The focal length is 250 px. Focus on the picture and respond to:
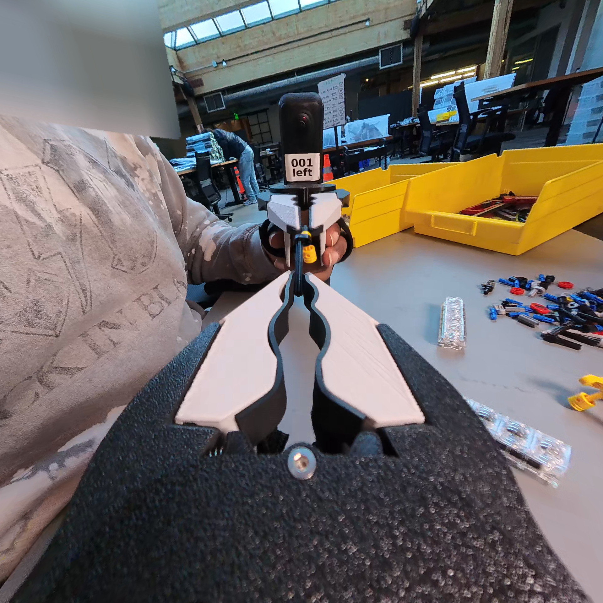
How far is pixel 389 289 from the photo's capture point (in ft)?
1.17

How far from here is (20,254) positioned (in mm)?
178

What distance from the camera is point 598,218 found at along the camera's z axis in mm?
426

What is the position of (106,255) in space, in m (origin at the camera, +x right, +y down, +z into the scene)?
(-0.181, -0.043, 0.235)

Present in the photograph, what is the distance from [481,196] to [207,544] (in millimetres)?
723

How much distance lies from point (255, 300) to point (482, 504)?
91 mm

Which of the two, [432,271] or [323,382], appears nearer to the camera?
[323,382]

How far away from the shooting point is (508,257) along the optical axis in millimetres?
373

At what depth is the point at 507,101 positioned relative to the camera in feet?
9.18

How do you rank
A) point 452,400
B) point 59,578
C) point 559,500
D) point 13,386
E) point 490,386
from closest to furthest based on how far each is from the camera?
point 59,578
point 452,400
point 559,500
point 13,386
point 490,386

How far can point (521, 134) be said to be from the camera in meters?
4.37

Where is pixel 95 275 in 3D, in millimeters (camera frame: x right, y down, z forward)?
(-182, -23, 223)

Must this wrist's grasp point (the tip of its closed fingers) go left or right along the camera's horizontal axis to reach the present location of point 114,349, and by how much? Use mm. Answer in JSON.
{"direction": "left", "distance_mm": 167}

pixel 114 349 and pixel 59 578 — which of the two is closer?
pixel 59 578

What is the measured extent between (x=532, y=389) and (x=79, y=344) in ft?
1.18

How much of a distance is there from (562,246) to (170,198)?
1.917 feet

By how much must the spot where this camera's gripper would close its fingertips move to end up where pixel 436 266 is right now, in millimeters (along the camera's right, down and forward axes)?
(206, -39, 234)

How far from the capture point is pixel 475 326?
265mm

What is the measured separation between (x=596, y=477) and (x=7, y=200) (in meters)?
0.41

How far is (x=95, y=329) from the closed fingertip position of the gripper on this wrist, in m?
0.19

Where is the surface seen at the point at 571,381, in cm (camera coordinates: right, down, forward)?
(21.1, 6.3, 19.7)

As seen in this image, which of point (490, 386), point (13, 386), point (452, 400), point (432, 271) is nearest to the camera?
point (452, 400)

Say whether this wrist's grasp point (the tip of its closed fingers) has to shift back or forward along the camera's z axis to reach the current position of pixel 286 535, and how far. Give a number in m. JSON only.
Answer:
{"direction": "back", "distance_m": 0.110}

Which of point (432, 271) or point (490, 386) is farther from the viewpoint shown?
point (432, 271)

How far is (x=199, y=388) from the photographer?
0.234 ft

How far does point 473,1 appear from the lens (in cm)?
490.9

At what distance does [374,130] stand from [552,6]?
5.88 metres
